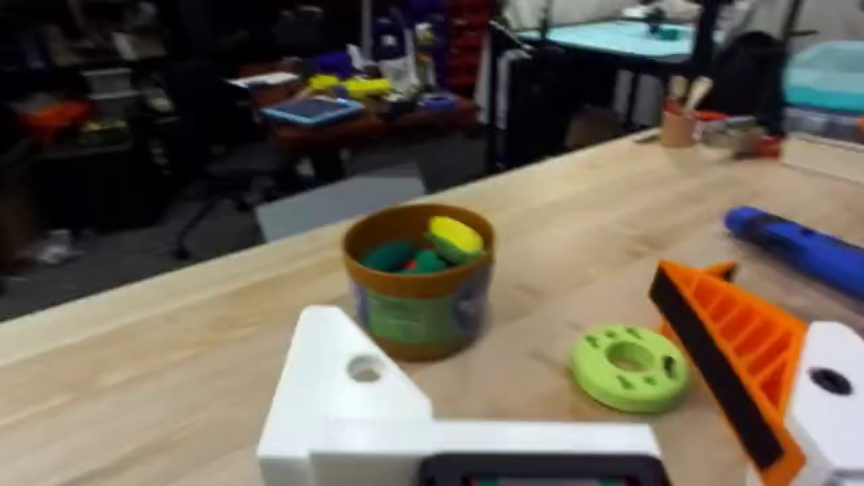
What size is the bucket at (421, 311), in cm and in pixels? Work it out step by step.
Actual size ≈ 11.8 cm
Edges: (351, 282), (489, 282)
Size in the image = 489 − 351 = 138 px
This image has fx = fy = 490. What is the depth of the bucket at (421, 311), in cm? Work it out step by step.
Depth = focal length × actual size ÷ size in the image = 490 × 11.8 ÷ 138 = 41.9 cm
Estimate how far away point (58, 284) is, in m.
2.52
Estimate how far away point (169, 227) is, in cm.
304.1
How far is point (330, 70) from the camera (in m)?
2.08
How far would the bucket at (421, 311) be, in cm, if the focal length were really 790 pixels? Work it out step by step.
Depth = focal length × actual size ÷ size in the image = 790 × 11.8 ÷ 138 = 67.6 cm
